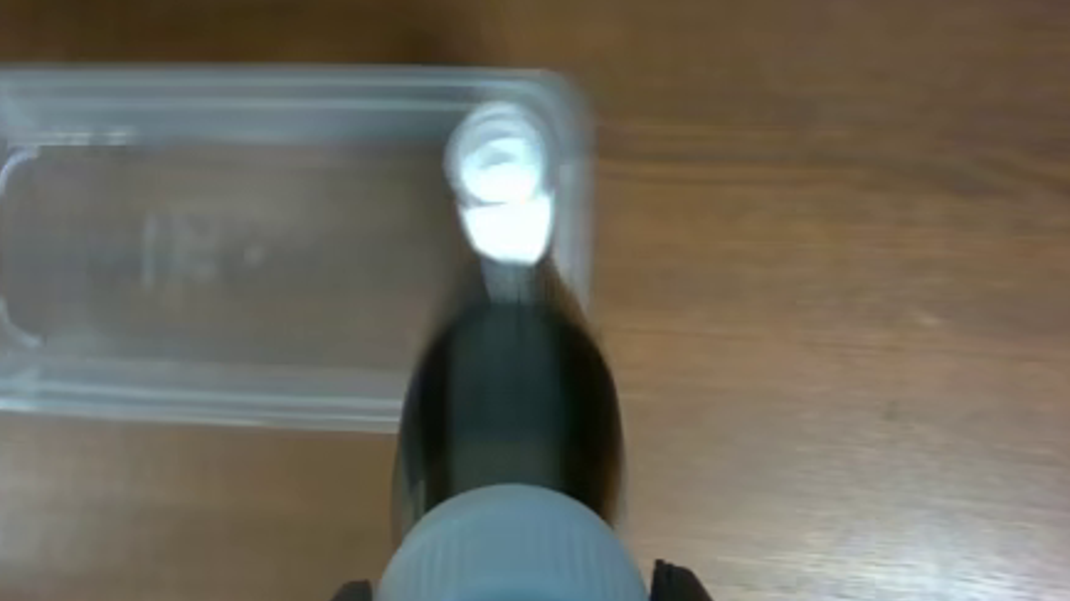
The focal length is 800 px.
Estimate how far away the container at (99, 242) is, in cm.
40.7
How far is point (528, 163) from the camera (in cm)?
24.5
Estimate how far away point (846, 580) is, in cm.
38.5
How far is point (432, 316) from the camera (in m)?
0.397
